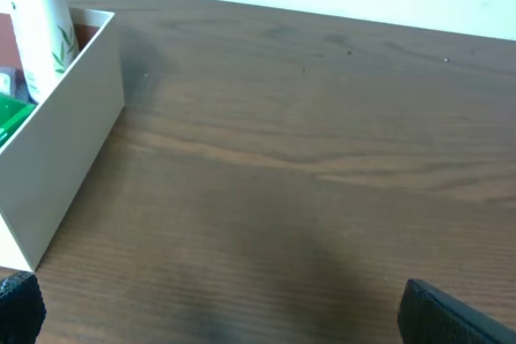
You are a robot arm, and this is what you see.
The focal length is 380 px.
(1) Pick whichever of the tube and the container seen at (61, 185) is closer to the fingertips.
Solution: The container.
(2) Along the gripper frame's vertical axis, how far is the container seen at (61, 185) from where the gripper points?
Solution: 46 mm down.
